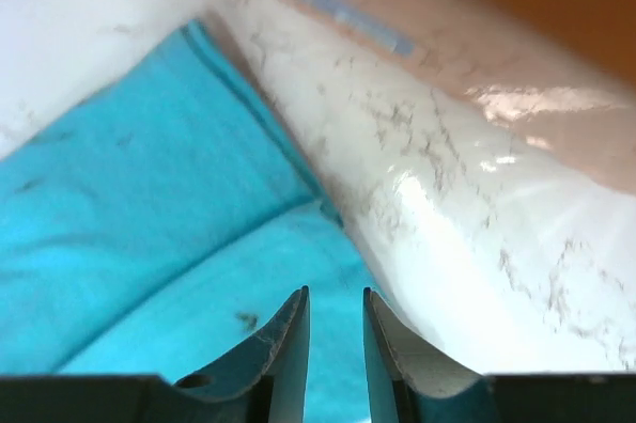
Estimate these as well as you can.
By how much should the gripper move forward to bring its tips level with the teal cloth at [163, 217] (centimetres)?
5.7 centimetres
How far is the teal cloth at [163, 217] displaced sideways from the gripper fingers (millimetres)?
82 millimetres left
